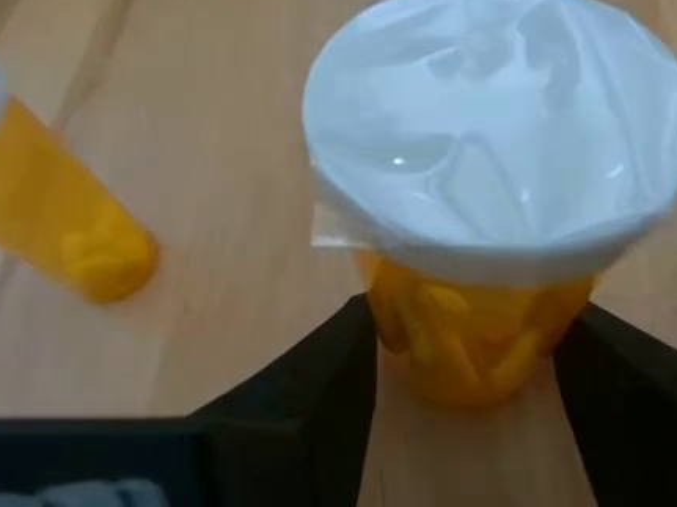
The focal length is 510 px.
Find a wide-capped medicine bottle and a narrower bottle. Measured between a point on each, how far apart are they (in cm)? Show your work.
Wide-capped medicine bottle: at (497, 240), depth ≈ 4.7 cm
Narrower bottle: at (10, 178), depth ≈ 8.9 cm
Gap in the image plane ≈ 7.9 cm
Depth gap = 8.9 - 4.7 = 4.2 cm
Total distance = √(gap in the image plane² + depth gap²) = √(7.9² + 4.2²) = 8.9 cm
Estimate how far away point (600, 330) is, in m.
0.085
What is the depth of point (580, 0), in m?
0.063
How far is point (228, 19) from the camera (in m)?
0.180
